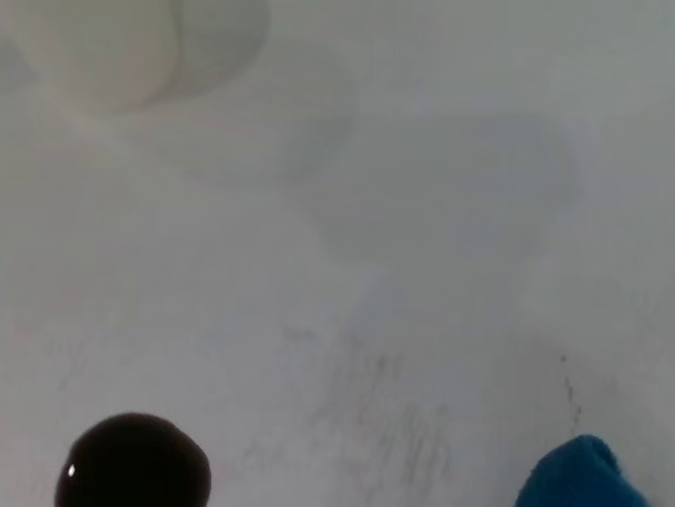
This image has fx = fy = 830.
Query: Identify the one closer to the camera: the surface at (x=341, y=445) or the surface at (x=592, y=43). Format: JSON
Result: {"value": "surface at (x=341, y=445)"}
Query: Is the surface at (x=377, y=142) more distant from the camera than 400 millimeters? Format: JSON
Result: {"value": false}
Query: Is the surface at (x=522, y=96) out past 160 millimeters from the camera? Format: JSON
Result: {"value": true}
Query: how far away is the surface at (x=287, y=377) from the camera in this shot
Report lengths in mm. Format: JSON
Result: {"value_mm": 291}
